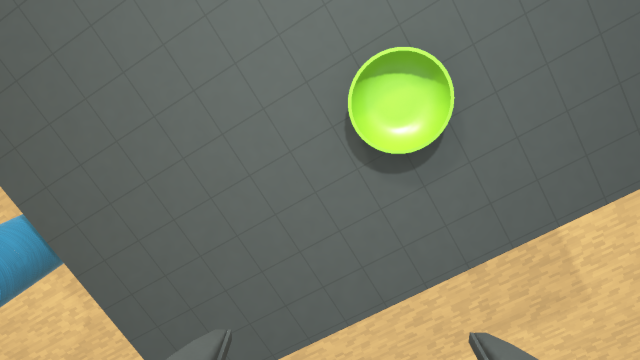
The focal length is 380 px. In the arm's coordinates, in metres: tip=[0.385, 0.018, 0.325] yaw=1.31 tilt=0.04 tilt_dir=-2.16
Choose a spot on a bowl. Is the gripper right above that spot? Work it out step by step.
Bowl: at (401, 100)
Where the gripper would land: (343, 162)
Error right in the picture ≈ 0.054 m
Error up in the picture ≈ 0.063 m
Picture right, in the arm's axes = (cos(yaw), sin(yaw)) = (cos(1.31), sin(1.31)) = (0.258, 0.966)
Picture up, in the arm's axes = (-sin(yaw), cos(yaw)) = (-0.966, 0.258)
Move = error right × picture right + error up × picture up = 0.054 × (0.258, 0.966) + 0.063 × (-0.966, 0.258) = (-0.047, 0.068) m
Target = tip + move = (0.385, 0.018) + (-0.047, 0.068) = (0.338, 0.086) m
Distance to move = √((-0.047)² + 0.068²) = 0.083 m
Lined up (within 0.02 m)? 0.083 ≥ 0.02, so no
